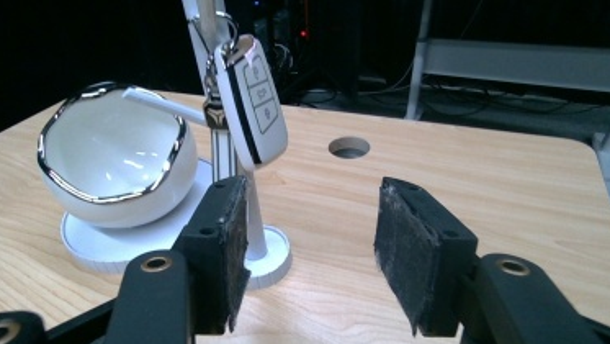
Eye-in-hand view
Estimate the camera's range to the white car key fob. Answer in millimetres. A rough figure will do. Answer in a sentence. Seen from the camera, the white car key fob lies at a depth of 185 millimetres.
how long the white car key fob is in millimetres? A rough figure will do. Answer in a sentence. From one end to the other, the white car key fob is roughly 63 millimetres.
